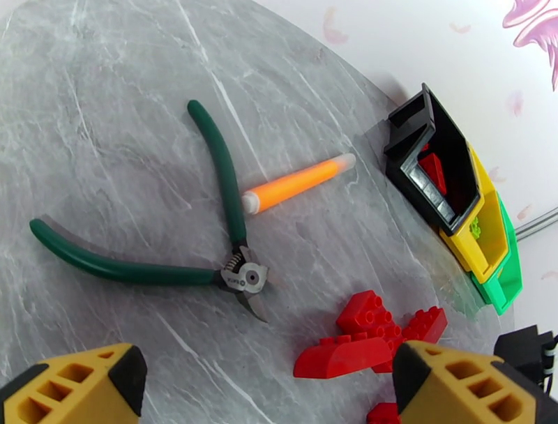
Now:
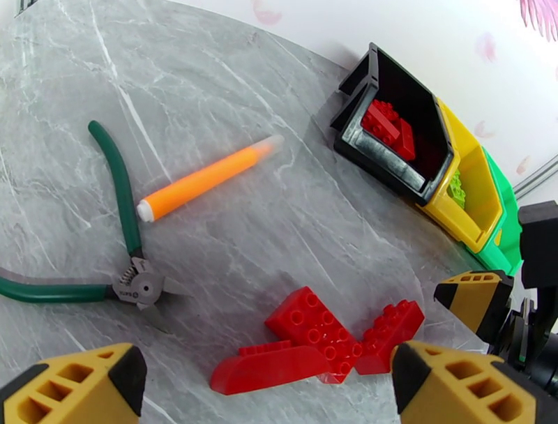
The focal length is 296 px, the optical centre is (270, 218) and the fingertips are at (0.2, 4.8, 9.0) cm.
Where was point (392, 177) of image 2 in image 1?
[430, 207]
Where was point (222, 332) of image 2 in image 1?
[304, 324]
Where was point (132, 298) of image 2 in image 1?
[239, 286]
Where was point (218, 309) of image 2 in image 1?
[303, 302]
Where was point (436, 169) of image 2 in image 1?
[465, 207]
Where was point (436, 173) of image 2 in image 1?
[465, 210]
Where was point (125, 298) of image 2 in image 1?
[232, 285]
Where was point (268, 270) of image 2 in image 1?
[341, 273]
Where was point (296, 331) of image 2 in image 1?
[367, 327]
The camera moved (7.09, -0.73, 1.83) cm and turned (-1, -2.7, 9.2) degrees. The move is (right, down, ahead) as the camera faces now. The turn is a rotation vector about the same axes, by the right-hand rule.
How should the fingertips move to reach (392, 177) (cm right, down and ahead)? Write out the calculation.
Match in image 1: (430, 207)
Lens distortion: too large to triangulate
Depth by eye ≈ 26.5 cm
Right of the camera ≈ 11.8 cm
Down from the camera ≈ -4.0 cm
Offset = (right, down, depth) - fingertips = (11.8, -4.0, 26.5) - (0.2, 4.8, 9.0) = (11.6, -8.8, 17.5) cm
Is that point where the fingertips would close? no
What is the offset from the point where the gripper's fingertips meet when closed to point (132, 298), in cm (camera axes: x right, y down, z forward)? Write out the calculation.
Match in image 1: (239, 286)
Lens distortion: too large to triangulate
Depth by eye ≈ 14.2 cm
Right of the camera ≈ -7.5 cm
Down from the camera ≈ 4.4 cm
Offset = (right, down, depth) - fingertips = (-7.5, 4.4, 14.2) - (0.2, 4.8, 9.0) = (-7.7, -0.4, 5.2) cm
Is that point where the fingertips would close? no
